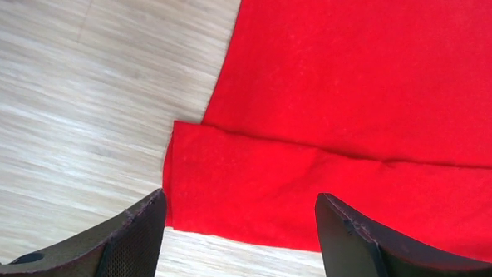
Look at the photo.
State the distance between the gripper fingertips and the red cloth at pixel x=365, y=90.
The red cloth at pixel x=365, y=90 lies roughly 19.8 cm from the fingertips.
